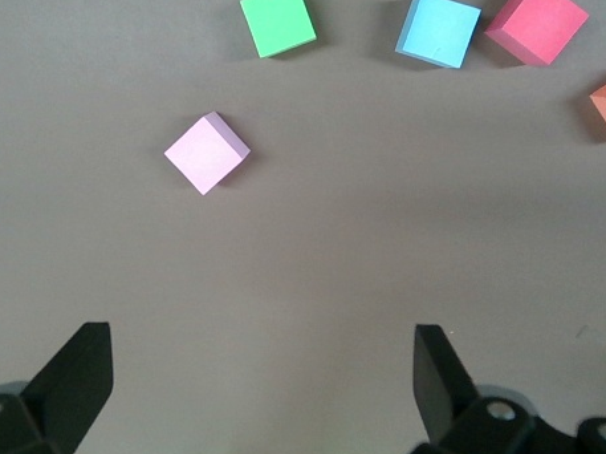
**Question:** Starting at the green block at (277, 13) in the picture, which horizontal direction leads away from the blue block at (439, 27), left or right? Return JSON.
**Answer:** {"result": "left"}

**Question:** Pushing the green block at (277, 13) in a straight line until it touches the blue block at (439, 27): which way does the green block at (277, 13) travel in the camera's view, right or left? Return JSON.
**Answer:** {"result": "right"}

